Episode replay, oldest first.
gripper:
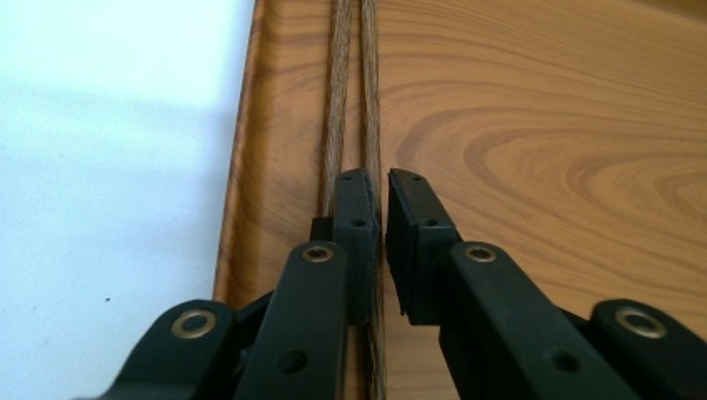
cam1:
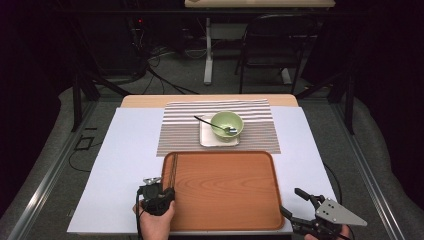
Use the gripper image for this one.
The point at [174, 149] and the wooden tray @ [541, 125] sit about 13.5 cm from each other.
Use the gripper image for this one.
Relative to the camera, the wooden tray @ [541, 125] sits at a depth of 14.5 cm.
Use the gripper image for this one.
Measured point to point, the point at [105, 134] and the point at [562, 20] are 19.5 cm apart.
